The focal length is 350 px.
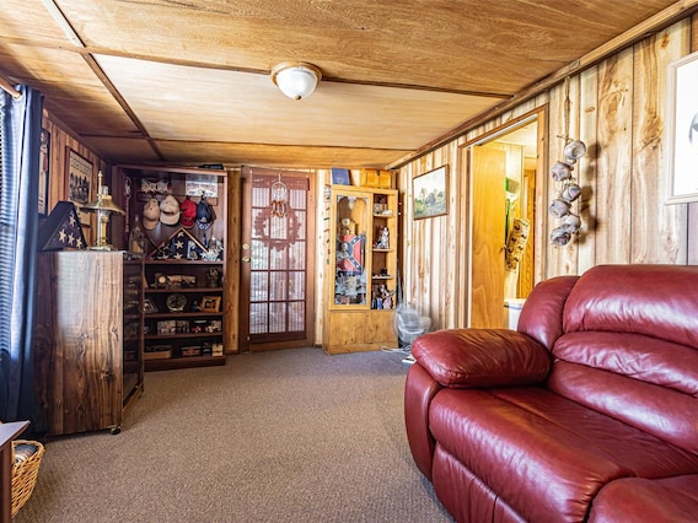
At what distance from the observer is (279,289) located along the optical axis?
166 inches

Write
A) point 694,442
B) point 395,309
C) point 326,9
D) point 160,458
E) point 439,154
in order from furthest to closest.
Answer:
point 395,309 → point 439,154 → point 160,458 → point 326,9 → point 694,442

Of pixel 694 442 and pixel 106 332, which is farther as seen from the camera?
pixel 106 332

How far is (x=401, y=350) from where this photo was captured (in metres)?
4.07

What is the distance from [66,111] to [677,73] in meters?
3.60

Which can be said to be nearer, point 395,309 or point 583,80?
point 583,80

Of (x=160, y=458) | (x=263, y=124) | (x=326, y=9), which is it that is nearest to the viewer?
(x=326, y=9)

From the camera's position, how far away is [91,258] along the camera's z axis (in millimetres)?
2121

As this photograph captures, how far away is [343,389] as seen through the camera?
9.48 ft

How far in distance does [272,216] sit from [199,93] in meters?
2.01

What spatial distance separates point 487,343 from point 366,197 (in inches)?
108

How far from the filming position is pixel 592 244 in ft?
6.52

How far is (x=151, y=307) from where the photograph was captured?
3.57 m

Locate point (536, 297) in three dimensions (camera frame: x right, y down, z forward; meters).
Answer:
(1.02, 0.20, 1.93)

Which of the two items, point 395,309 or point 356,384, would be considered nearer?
point 356,384

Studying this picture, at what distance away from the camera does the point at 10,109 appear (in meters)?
1.93

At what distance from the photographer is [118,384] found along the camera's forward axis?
2.16 metres

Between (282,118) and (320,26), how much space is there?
117 centimetres

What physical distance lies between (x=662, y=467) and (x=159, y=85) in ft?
9.48

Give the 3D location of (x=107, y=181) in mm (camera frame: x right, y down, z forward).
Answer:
(-2537, -845, 3645)

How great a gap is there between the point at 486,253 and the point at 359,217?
63.4 inches

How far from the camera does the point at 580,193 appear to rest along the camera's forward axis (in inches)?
78.5

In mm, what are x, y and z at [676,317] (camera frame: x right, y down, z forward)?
(1198, 205, 1307)
